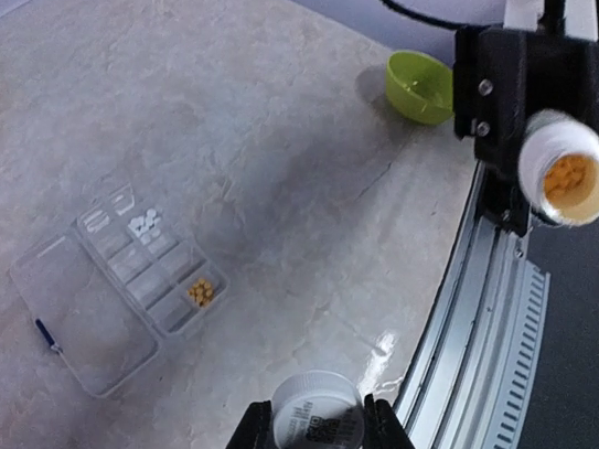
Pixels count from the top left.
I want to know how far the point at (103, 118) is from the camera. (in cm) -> Roughly 35.8 centimetres.
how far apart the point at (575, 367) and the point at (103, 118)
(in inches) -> Roughly 22.1 inches.
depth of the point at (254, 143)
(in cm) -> Roughly 38.3 centimetres.
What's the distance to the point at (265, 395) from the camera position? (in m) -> Roughly 0.262 metres.
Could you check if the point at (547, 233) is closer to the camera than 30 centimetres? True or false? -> False.
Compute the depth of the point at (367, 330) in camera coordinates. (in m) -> Roughly 0.307 metres.
